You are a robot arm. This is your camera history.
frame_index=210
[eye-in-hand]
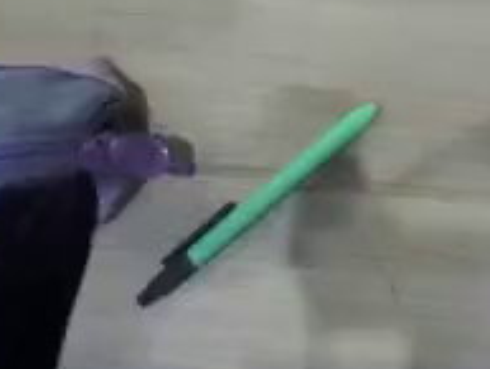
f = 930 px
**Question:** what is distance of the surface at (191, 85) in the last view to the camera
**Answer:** Roughly 17.8 inches from the viewpoint.

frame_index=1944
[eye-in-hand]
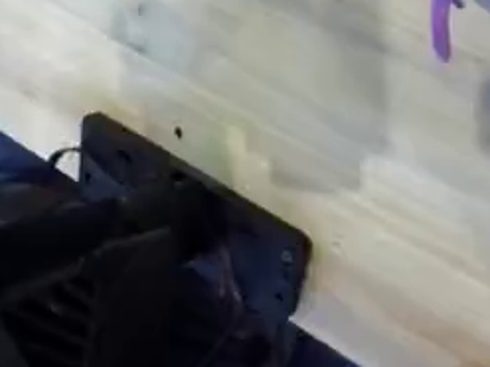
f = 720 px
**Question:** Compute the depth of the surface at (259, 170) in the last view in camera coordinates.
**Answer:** 18.2 inches, roughly.

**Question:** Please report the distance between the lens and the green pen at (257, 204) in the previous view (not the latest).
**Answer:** Its depth is about 17.3 inches.

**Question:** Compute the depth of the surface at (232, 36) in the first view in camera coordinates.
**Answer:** It's roughly 17.6 inches from the lens.

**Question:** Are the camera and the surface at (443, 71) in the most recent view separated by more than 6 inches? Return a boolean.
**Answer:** true

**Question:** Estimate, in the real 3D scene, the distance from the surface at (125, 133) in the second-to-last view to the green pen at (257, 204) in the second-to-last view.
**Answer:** About 2.8 inches.

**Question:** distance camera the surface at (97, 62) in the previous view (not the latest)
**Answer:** Approximately 18.1 inches.

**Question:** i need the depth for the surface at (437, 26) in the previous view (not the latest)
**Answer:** Roughly 16.9 inches from the viewpoint.

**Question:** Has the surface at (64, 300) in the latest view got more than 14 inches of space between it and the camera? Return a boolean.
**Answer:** false

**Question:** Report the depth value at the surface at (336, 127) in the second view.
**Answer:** The camera is 16.2 inches from the surface at (336, 127) in the second view.

